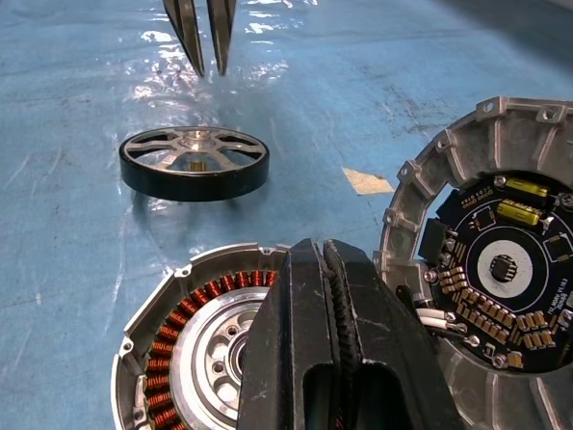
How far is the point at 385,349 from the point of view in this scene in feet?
0.20

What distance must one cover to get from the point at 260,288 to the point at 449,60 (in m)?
0.37

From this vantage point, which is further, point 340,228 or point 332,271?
point 340,228

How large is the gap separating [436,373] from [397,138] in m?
0.25

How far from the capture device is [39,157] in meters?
0.24

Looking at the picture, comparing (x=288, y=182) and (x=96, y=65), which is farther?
(x=96, y=65)

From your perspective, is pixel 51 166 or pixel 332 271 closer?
pixel 332 271

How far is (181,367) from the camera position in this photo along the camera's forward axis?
0.12 meters

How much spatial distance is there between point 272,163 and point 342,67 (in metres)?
0.18

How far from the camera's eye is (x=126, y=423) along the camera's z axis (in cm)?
11.2

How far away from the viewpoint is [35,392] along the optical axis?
0.457 feet

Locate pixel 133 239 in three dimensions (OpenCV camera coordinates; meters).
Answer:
(-0.080, 0.013, 0.196)

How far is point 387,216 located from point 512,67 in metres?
0.37

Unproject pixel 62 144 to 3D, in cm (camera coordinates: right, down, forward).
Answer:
(-15.1, -4.7, 25.0)

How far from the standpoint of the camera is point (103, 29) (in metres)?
0.40

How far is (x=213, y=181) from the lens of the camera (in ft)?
0.60

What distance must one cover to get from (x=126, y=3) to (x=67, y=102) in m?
0.24

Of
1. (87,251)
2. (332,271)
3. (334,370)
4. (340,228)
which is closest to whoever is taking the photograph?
(334,370)

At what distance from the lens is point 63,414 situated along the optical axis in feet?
0.44

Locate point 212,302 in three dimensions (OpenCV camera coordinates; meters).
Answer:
(-0.028, 0.033, 0.143)

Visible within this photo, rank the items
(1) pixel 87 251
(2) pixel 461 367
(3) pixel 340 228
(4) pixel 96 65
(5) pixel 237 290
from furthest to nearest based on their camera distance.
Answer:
1. (4) pixel 96 65
2. (3) pixel 340 228
3. (1) pixel 87 251
4. (5) pixel 237 290
5. (2) pixel 461 367

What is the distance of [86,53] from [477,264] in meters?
0.38

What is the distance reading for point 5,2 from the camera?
430 mm
